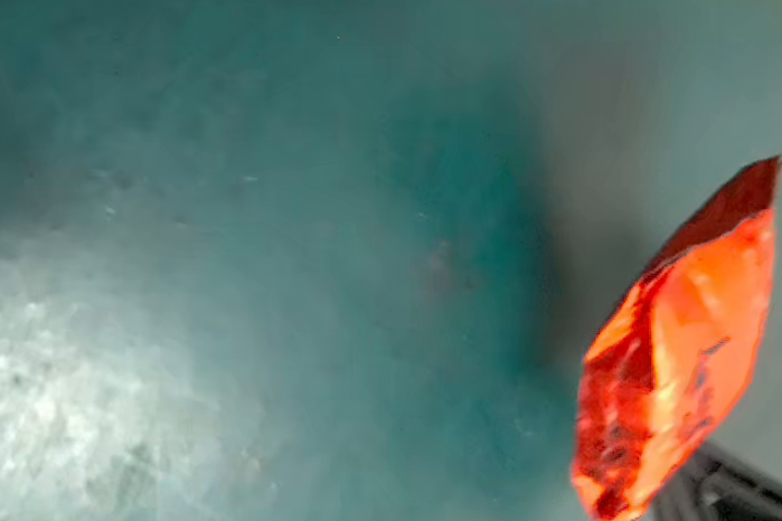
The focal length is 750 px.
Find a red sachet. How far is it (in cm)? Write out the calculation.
Location: (665, 376)
Opposite edges: (578, 493), (774, 218)
Span in the image = √((774 - 578)² + (493 - 218)²) = 338 px
Physical span ≈ 8.5 cm
Depth = focal length · physical span / span in the image = 750 · 8.5 / 338 = 18.9 cm
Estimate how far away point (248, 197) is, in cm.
14.1
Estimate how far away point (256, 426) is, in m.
0.16
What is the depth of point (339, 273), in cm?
16.2
